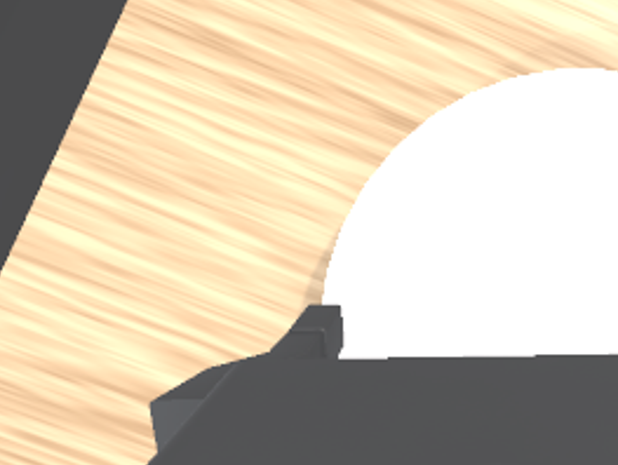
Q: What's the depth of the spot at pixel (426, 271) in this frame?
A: 24.1 cm
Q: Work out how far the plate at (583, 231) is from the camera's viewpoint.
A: 23.8 cm
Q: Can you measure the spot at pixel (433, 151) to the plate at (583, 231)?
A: 6.5 cm
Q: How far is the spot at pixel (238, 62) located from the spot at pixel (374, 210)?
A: 7.9 cm
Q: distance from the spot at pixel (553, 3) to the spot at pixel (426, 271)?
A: 11.8 cm
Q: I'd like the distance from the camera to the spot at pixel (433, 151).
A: 23.4 cm
